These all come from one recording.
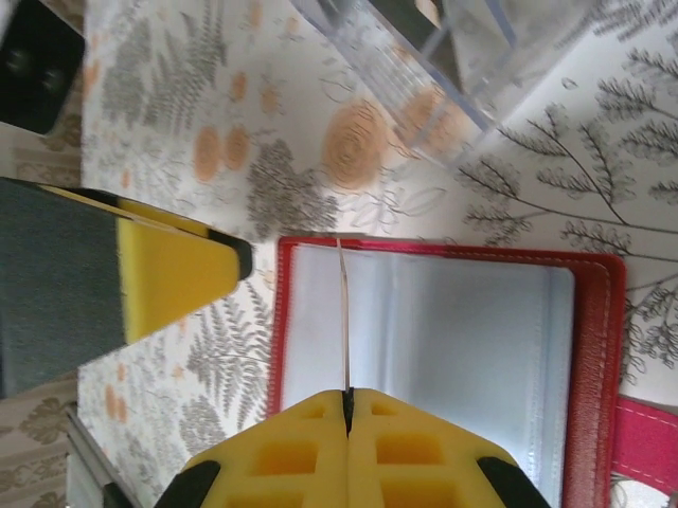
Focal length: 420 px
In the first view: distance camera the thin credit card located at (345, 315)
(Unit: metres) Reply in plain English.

The thin credit card located at (345, 315) has a depth from the camera of 0.18m.

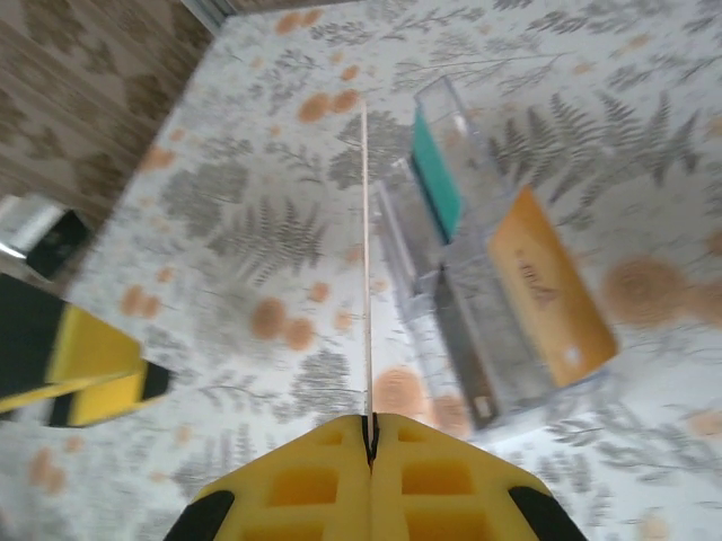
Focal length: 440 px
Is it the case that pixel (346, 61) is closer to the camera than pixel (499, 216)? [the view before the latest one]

no

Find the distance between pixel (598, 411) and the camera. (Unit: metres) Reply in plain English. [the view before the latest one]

Along the camera's viewing axis, pixel (598, 411) is 0.12m out.

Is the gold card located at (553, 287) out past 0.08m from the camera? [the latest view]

yes

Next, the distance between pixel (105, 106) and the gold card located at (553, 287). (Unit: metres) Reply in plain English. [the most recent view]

The distance from pixel (105, 106) to the gold card located at (553, 287) is 0.67m.

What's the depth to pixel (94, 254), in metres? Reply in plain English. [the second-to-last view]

The range from the camera to pixel (94, 254) is 0.11m.

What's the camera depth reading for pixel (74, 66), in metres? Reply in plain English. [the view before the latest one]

Measured from the camera, pixel (74, 66) is 0.16m away.

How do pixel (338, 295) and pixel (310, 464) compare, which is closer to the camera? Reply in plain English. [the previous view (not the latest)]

Measured from the camera, the closer of pixel (338, 295) and pixel (310, 464) is pixel (310, 464).

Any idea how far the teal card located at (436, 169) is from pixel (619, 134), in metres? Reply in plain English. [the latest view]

distance from the teal card located at (436, 169) to pixel (619, 134) is roughly 0.15m

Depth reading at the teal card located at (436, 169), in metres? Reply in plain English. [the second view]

The distance from the camera to the teal card located at (436, 169) is 0.27m.

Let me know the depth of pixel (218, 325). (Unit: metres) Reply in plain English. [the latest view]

The camera is separated from pixel (218, 325) by 0.43m.

